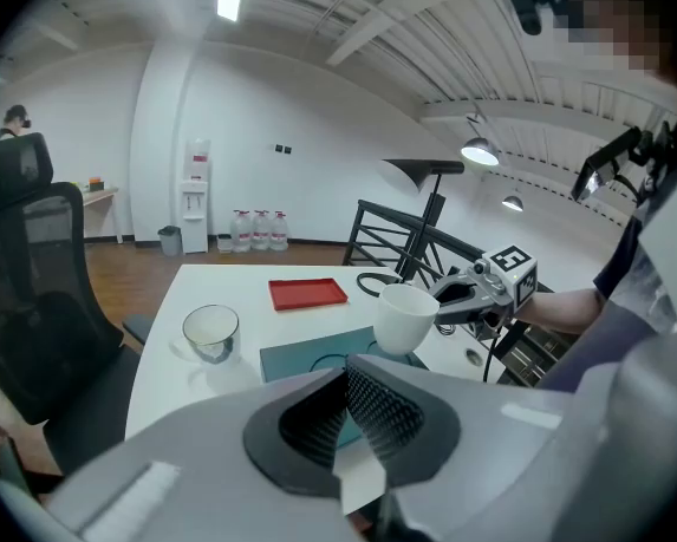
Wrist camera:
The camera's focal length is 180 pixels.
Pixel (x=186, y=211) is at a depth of one hundred fifty-eight centimetres.
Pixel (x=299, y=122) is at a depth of one hundred ninety centimetres.
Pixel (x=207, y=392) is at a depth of twenty centimetres.
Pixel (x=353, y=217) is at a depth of two hundred ninety-two centimetres.
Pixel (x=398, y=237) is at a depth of three hundred twelve centimetres.
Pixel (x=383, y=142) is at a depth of two hundred forty centimetres.
